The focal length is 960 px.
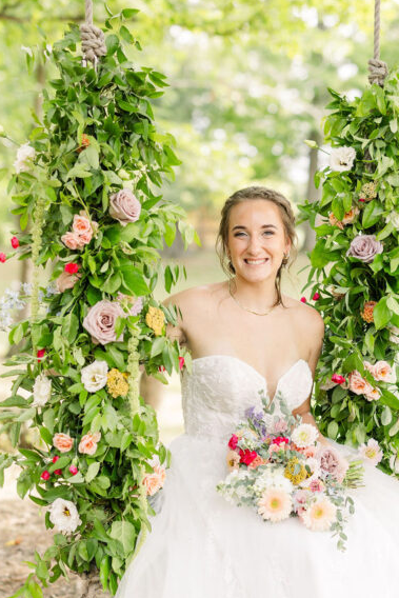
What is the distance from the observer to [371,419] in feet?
11.5

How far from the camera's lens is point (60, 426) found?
303 cm

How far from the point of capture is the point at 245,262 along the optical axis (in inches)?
137

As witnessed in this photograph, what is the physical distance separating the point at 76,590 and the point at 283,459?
7.30 feet

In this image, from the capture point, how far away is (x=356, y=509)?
3.12 m

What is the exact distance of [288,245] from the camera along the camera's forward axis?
359cm

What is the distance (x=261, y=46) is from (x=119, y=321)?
1859 cm

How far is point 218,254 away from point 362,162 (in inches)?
25.4

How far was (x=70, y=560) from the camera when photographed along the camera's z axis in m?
3.01

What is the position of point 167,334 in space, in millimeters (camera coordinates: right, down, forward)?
(-107, 121, 3305)

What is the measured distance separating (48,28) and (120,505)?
271 inches

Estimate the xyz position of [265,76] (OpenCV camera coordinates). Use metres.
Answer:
(1.50, -5.01, 21.78)

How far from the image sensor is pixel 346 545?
2.97 metres

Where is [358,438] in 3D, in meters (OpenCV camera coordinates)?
(0.58, 0.51, 3.50)

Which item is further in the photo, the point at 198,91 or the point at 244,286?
the point at 198,91

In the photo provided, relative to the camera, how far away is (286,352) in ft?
11.6

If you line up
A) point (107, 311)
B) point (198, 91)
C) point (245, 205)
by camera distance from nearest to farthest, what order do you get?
point (107, 311) < point (245, 205) < point (198, 91)

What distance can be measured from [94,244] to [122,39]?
659mm

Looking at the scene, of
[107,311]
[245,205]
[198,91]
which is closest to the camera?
[107,311]

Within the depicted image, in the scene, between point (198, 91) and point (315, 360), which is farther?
point (198, 91)

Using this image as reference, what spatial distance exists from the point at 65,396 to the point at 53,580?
0.61 metres

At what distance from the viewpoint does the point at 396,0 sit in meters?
8.54

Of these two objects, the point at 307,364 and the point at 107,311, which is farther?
the point at 307,364
